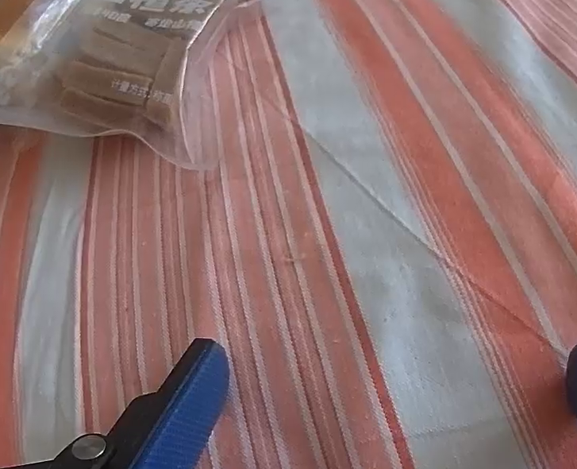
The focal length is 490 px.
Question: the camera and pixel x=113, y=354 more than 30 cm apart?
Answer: No.

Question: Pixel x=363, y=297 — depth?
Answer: About 13.0 cm.

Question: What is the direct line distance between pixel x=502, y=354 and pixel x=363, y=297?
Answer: About 4.0 cm.

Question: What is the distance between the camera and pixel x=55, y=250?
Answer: About 16.3 cm.

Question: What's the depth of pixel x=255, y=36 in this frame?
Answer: About 21.4 cm.

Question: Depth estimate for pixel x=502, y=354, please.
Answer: About 11.2 cm.

